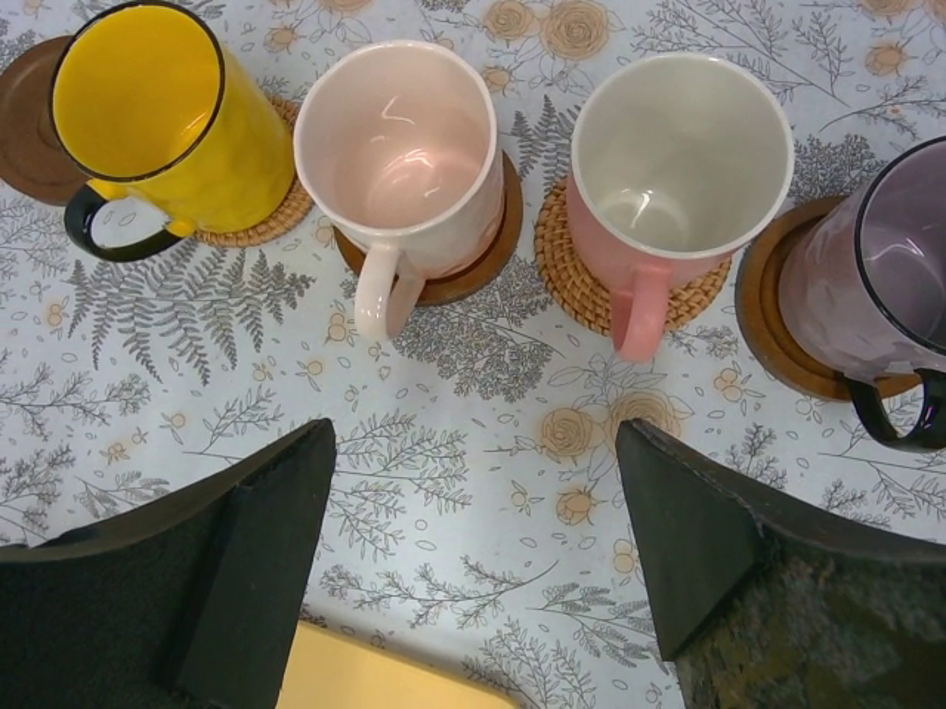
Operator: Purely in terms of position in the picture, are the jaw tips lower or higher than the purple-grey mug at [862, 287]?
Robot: Lower.
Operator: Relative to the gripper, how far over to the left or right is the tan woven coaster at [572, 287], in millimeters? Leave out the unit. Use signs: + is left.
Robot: -52
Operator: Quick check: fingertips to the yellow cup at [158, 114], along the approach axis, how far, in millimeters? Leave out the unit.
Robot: 225
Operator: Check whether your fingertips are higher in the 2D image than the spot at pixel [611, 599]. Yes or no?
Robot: Yes.
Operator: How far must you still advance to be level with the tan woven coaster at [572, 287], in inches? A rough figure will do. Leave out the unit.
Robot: 6
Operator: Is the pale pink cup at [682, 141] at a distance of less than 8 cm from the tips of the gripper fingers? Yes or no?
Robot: No.
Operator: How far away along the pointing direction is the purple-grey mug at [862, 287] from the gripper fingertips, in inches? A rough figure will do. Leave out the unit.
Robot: 3
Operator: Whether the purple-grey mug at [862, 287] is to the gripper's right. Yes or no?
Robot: Yes.
